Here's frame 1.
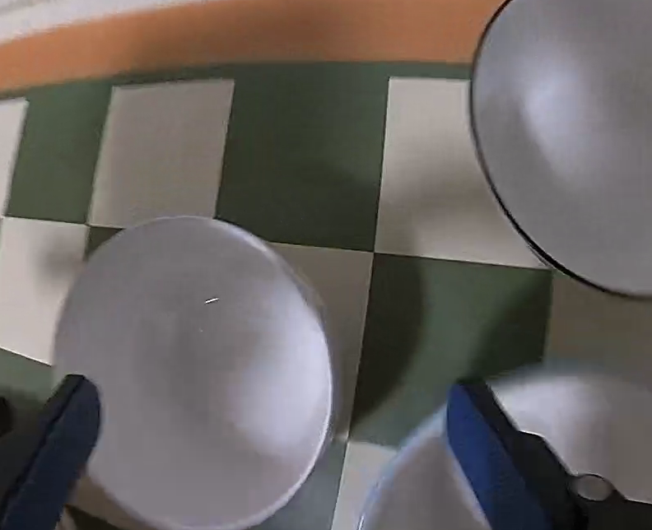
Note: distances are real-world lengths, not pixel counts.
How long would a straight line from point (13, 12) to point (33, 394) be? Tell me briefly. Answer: That's roughly 0.267 m.
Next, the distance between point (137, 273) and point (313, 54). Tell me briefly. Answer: About 0.127 m.
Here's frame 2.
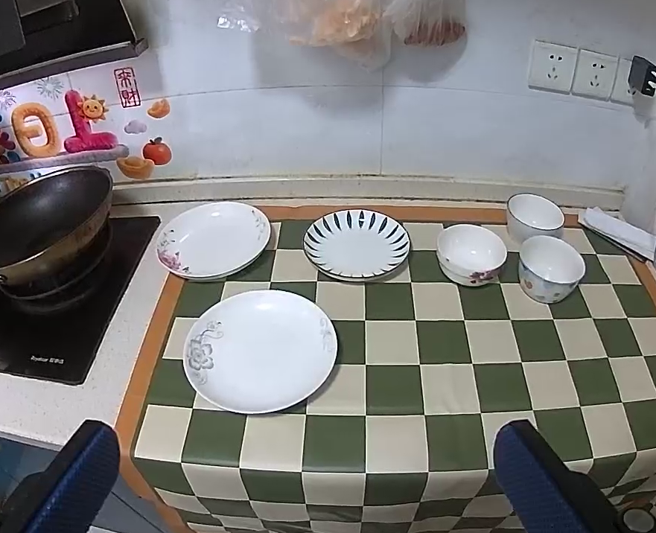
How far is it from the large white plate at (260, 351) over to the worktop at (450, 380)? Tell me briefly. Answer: Looks like 0.265 m.
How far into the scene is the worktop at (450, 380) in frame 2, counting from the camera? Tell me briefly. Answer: About 0.583 m.
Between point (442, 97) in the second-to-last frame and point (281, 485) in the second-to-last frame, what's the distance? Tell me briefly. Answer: They're about 0.166 m apart.
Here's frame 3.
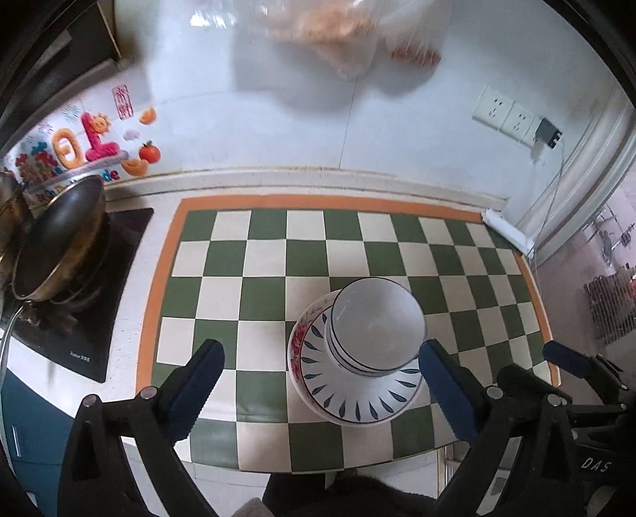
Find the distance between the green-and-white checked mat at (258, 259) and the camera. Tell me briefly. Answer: It's about 0.429 m away.
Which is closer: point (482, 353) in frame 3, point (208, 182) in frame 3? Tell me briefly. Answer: The closer one is point (482, 353) in frame 3.
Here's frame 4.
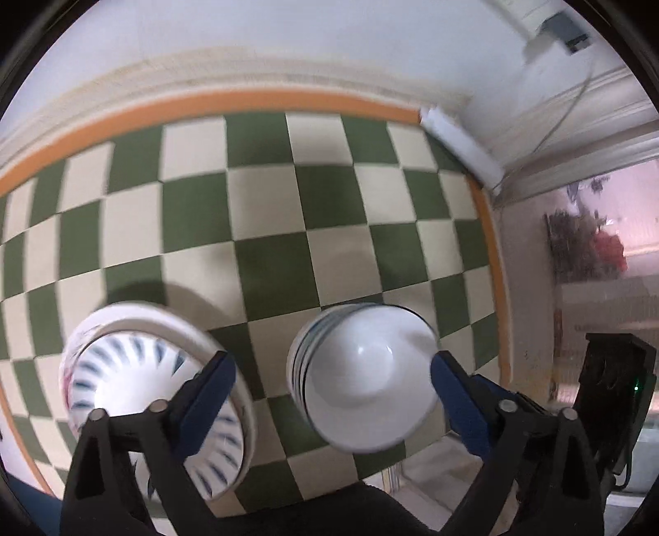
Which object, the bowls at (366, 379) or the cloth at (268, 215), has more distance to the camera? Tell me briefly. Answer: It's the cloth.
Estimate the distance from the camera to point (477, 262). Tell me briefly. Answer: Maybe 0.355 m.
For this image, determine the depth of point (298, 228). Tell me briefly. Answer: It's roughly 0.262 m from the lens.
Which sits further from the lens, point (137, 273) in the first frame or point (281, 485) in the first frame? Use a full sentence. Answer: Point (137, 273) in the first frame is the more distant one.
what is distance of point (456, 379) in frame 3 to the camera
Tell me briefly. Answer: Estimated at 0.075 m.
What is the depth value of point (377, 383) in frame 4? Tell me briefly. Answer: Its depth is about 0.213 m.
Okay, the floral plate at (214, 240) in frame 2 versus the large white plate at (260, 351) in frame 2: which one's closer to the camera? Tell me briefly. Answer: I'd say the large white plate.
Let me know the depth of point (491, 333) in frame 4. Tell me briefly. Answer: About 0.354 m.
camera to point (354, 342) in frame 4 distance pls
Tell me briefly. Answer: Approximately 0.215 m.
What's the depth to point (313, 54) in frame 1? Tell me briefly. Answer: About 0.223 m from the camera.
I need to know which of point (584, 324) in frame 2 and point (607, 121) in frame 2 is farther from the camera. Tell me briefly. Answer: Point (607, 121) in frame 2 is the more distant one.
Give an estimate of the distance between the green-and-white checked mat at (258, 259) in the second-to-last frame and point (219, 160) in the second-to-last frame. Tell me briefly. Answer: Somewhere around 0.258 m.
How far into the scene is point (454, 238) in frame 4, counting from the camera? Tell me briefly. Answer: 0.341 m.
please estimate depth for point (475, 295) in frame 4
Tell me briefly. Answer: It's roughly 0.345 m from the lens.
